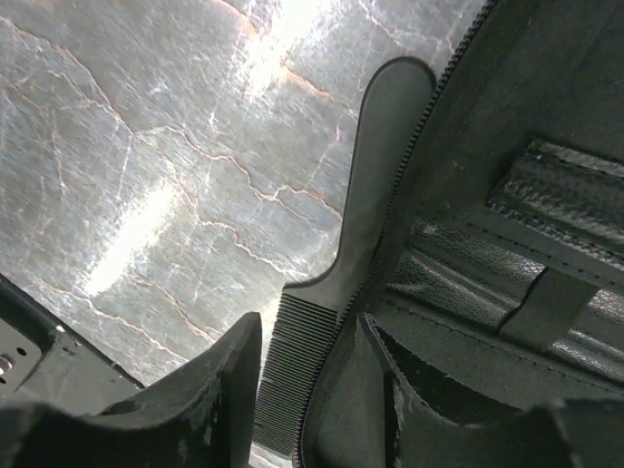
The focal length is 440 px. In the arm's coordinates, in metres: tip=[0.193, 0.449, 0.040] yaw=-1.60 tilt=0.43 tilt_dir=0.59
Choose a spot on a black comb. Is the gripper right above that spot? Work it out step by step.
Black comb: at (350, 271)
Going straight down, the gripper lands at: (325, 283)
Offset right in the image ≈ 0.010 m
Offset up in the image ≈ 0.007 m
Image right, in the arm's axes = (cos(yaw), sin(yaw)) = (cos(-1.60), sin(-1.60)) = (-0.029, -1.000)
Image up, in the arm's axes = (-sin(yaw), cos(yaw)) = (1.000, -0.029)
Move = offset right × image right + offset up × image up = 0.010 × (-0.029, -1.000) + 0.007 × (1.000, -0.029) = (0.007, -0.010) m
New position = tip + move = (0.193, 0.449) + (0.007, -0.010) = (0.200, 0.439) m
Distance to move = √(0.007² + (-0.010)²) = 0.012 m
Lined up (within 0.02 m)? 0.012 < 0.02, so yes
